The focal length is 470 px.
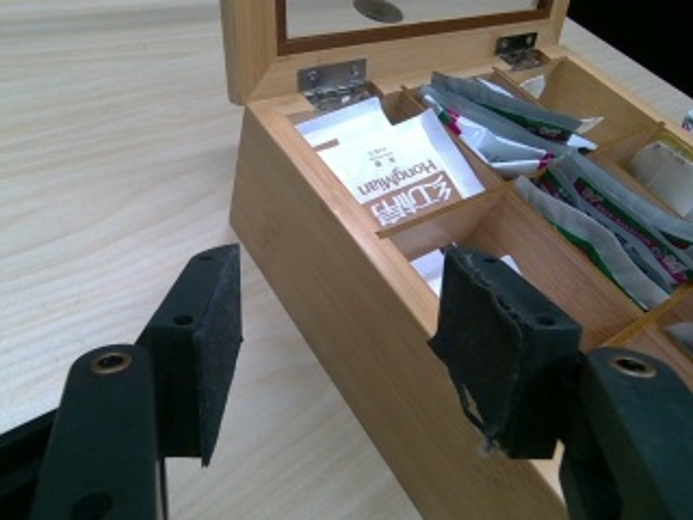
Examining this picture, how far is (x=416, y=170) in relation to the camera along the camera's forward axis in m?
0.202

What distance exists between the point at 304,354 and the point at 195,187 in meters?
0.112

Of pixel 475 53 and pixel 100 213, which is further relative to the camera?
pixel 475 53

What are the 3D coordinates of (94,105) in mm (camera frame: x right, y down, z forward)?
(-152, -94, 269)

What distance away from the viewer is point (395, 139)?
0.209 m

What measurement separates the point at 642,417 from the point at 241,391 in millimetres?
157

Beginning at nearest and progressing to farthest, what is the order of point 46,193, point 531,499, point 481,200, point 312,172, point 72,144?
1. point 531,499
2. point 312,172
3. point 481,200
4. point 46,193
5. point 72,144

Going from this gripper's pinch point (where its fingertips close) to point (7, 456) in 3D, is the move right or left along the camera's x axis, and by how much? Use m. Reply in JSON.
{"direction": "left", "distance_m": 0.044}

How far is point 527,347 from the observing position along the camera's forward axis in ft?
0.247

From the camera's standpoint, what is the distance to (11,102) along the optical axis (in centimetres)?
25.3

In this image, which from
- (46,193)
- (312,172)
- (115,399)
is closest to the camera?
(115,399)

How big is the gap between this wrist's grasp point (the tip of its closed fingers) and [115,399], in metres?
0.064

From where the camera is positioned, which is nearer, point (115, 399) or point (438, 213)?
point (115, 399)

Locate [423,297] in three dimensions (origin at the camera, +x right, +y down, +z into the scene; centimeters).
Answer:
(2.4, 1.2, 15.1)

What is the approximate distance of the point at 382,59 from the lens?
0.733 ft

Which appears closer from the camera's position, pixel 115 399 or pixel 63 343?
pixel 115 399

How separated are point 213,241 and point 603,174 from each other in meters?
0.179

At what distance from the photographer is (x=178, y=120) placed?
0.924 feet

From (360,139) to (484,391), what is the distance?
0.141 meters

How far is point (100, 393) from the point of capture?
0.059 metres

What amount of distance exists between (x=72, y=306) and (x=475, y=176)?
182mm

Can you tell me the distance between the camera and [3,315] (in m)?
0.181

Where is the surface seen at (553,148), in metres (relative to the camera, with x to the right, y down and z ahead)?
(0.092, -0.050, 0.220)

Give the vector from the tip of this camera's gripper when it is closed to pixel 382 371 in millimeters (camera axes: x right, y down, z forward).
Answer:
(13, 33, 58)

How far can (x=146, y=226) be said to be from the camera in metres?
0.227

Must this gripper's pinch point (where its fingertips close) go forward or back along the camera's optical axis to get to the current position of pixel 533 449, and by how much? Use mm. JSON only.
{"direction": "back", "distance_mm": 34}

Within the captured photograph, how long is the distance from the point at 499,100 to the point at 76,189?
8.38 inches
